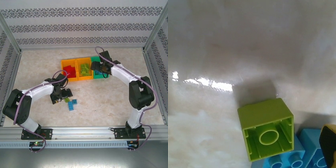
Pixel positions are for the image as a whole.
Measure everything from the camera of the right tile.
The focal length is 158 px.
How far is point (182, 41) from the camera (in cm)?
8.6
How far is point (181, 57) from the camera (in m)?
0.090
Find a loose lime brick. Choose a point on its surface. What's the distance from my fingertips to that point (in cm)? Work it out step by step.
Where the fingertips would meet: pixel (242, 130), depth ≈ 9.4 cm
Loose lime brick: pixel (267, 129), depth ≈ 9.9 cm
Ahead = object depth − fingertip depth = 9.9 − 9.4 = 0.5 cm
Right of the fingertips ≈ 1.6 cm
Down from the fingertips ≈ 0.1 cm
Straight-line distance = √(ahead² + right² + down²) = √(0.5² + 1.6² + 0.1²) = 1.7 cm
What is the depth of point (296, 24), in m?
0.094
